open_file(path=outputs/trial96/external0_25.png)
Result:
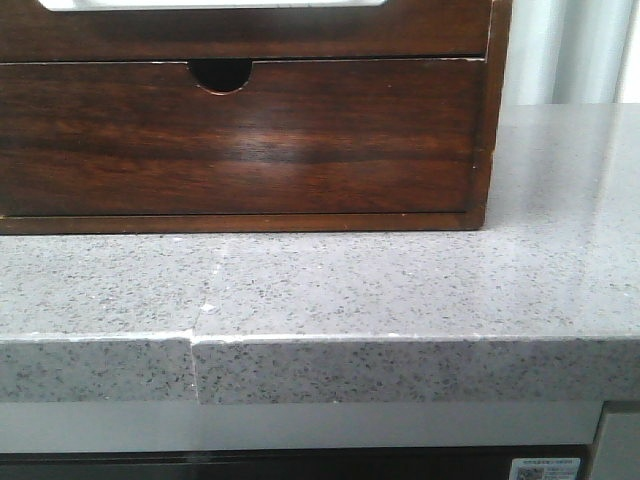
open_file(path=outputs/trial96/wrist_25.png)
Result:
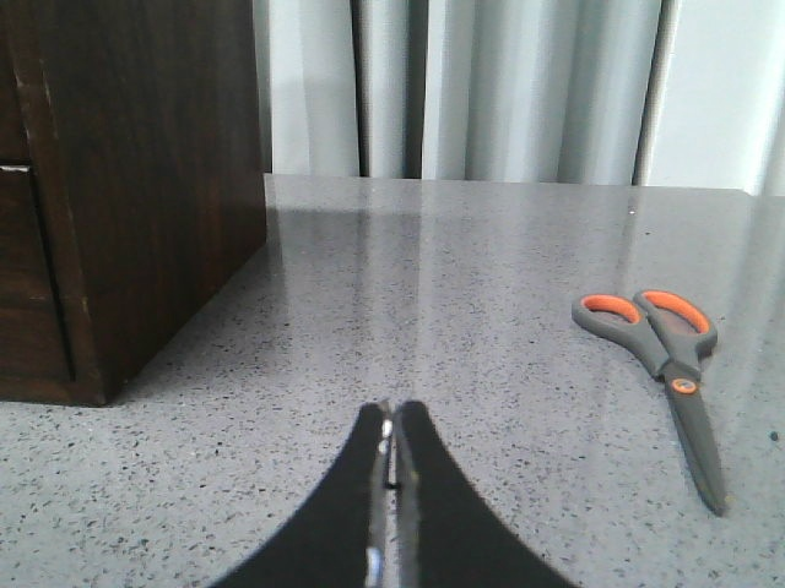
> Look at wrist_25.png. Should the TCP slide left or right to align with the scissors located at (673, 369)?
right
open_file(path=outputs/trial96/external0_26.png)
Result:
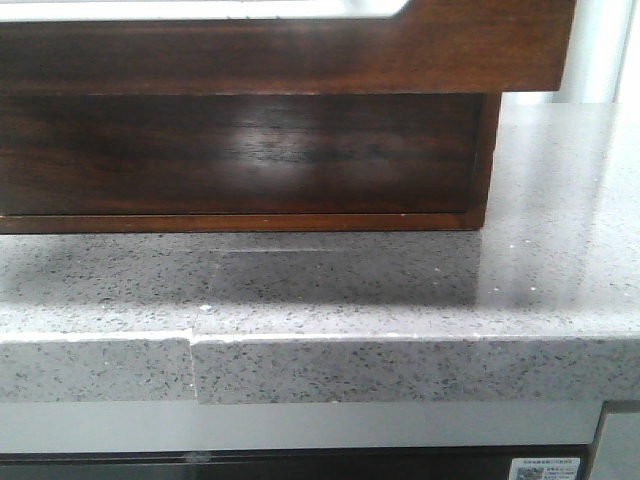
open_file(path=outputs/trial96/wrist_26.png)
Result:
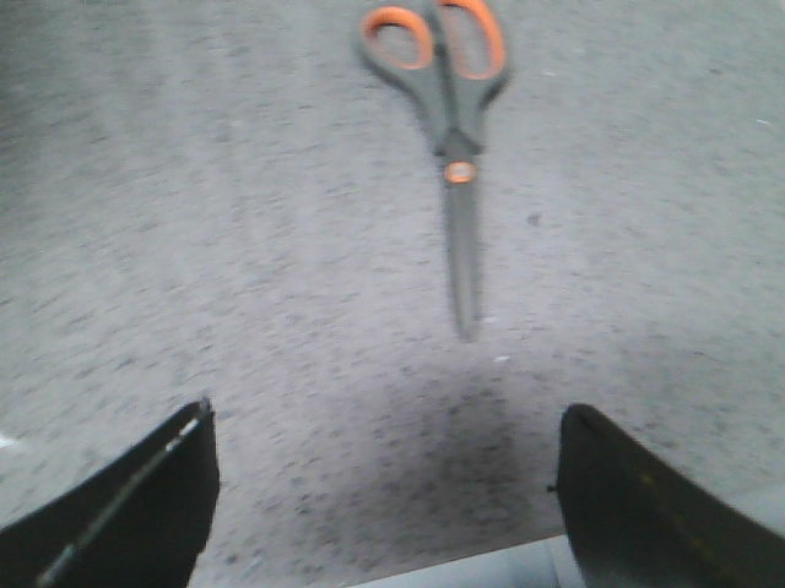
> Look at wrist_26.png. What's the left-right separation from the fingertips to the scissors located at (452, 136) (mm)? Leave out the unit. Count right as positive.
30
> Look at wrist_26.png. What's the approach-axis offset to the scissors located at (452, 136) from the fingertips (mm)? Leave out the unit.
200
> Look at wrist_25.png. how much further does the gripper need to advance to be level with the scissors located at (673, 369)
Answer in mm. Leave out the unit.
176
